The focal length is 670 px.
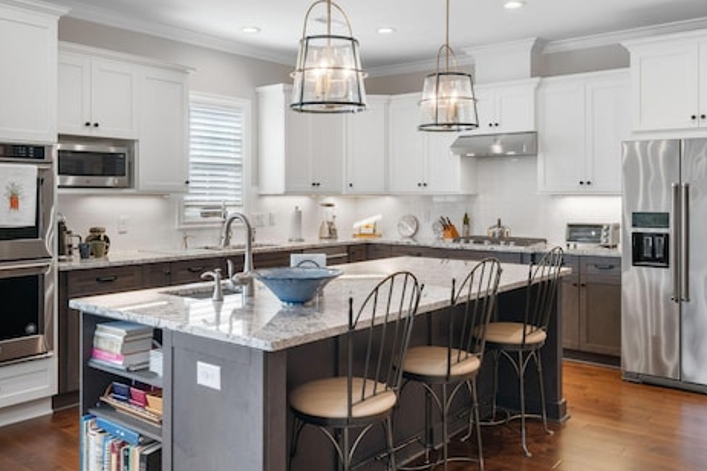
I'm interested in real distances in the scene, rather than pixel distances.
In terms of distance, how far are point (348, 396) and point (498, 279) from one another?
120 cm

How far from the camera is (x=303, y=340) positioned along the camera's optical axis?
2.24m

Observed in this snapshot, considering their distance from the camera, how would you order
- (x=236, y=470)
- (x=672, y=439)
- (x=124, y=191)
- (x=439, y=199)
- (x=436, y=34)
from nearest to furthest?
(x=236, y=470) → (x=672, y=439) → (x=124, y=191) → (x=436, y=34) → (x=439, y=199)

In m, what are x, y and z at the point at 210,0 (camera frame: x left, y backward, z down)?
(1.01, -4.72, -1.66)

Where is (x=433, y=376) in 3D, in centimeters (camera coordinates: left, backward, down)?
(-35, -295, 61)

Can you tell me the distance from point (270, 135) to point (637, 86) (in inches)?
125

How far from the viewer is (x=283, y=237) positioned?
6.63 meters

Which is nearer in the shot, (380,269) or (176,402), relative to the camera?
(176,402)

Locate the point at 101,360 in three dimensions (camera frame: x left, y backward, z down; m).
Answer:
(1.03, -2.75, 0.51)

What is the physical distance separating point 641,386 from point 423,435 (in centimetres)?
210

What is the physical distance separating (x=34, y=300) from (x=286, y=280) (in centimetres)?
209

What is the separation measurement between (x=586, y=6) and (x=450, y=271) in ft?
7.91

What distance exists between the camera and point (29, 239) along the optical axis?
393 cm

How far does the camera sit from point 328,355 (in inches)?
116

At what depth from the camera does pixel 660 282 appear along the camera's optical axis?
4.75 m

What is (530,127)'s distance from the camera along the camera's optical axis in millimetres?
5877

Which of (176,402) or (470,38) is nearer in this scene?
(176,402)

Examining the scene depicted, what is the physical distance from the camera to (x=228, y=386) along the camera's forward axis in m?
2.30

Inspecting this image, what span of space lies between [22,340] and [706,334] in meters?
4.37

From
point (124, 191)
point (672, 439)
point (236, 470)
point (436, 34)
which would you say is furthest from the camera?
point (436, 34)

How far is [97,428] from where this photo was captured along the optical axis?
9.14 ft

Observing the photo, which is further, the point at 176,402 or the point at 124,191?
the point at 124,191

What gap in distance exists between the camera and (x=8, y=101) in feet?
12.6
